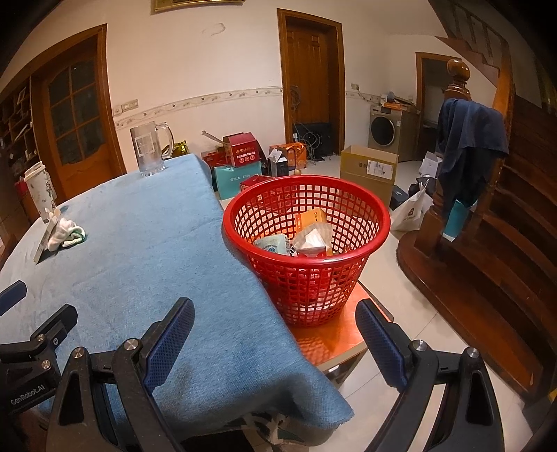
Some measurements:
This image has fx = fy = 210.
The estimated depth of the red basket located at 306,239 from the camera is 29cm.
Seen from the camera, of the surface at 117,242 and the surface at 422,285 the further one is the surface at 422,285.
Of the surface at 311,144 and the surface at 345,232, nearest the camera position is the surface at 345,232.
The range from the camera to the surface at 272,322 is 16cm.
